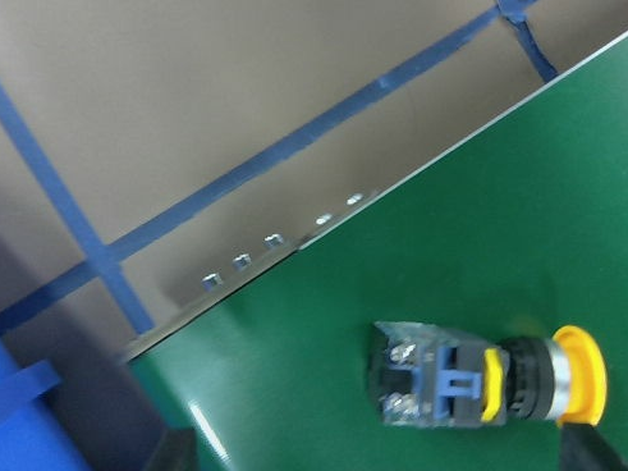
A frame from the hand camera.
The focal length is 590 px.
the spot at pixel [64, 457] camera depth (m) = 0.27
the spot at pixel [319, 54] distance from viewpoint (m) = 0.30
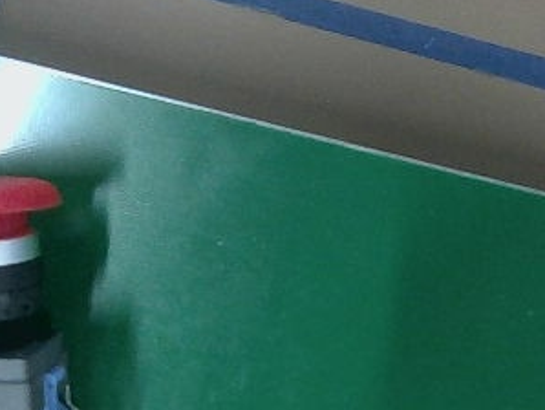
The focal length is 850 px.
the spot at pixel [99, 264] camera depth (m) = 0.22
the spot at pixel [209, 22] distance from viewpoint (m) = 0.29
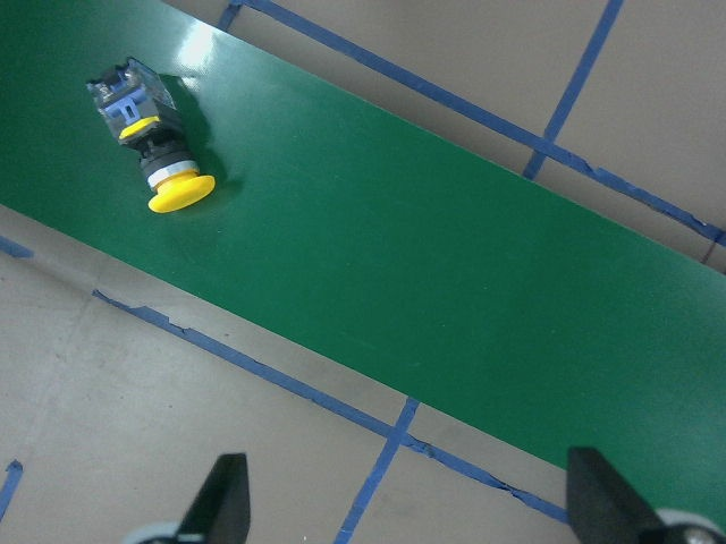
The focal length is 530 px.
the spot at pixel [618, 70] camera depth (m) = 0.38
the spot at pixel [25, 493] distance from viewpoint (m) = 0.41
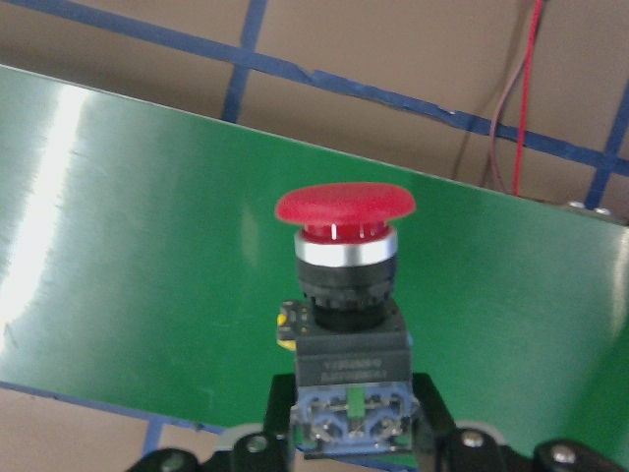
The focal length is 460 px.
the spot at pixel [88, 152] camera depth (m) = 0.21
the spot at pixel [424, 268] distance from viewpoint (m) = 0.23
